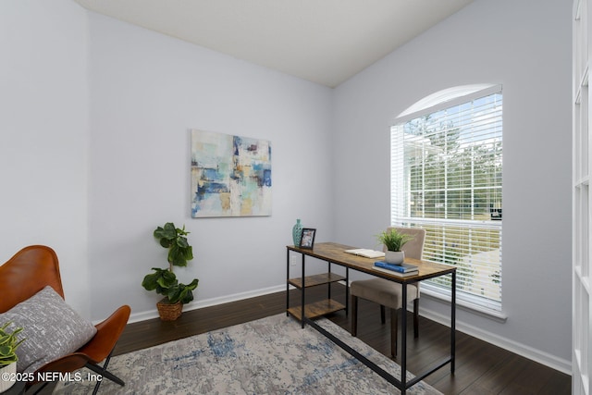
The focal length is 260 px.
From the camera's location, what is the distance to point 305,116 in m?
3.83

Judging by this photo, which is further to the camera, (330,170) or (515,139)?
(330,170)

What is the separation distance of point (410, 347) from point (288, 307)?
3.92 ft

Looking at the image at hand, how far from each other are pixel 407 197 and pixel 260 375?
234cm

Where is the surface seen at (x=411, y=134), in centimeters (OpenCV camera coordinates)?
(132, -72, 298)

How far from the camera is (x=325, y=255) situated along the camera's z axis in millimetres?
2244

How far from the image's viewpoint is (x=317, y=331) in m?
2.42

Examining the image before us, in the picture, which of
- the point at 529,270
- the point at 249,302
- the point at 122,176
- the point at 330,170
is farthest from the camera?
the point at 330,170

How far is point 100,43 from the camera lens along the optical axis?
8.25 ft

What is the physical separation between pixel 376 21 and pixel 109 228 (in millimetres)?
3341

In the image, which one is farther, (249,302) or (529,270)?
(249,302)

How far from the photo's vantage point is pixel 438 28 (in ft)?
8.55

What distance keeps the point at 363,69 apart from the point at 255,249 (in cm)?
279

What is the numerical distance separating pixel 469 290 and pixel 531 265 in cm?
56

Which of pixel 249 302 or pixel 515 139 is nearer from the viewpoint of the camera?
pixel 515 139

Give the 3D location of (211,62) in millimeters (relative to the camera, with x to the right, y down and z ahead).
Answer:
(-1005, -1603, 3092)

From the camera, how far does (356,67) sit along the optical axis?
11.4 feet

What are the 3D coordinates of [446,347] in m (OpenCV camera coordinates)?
(1.22, 1.22, 2.12)

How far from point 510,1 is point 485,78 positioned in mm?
581

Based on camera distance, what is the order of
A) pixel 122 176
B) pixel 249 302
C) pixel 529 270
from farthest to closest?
pixel 249 302, pixel 122 176, pixel 529 270

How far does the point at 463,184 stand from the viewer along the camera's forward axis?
2461 millimetres

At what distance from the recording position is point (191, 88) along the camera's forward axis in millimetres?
2965

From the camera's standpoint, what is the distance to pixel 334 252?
2.42m
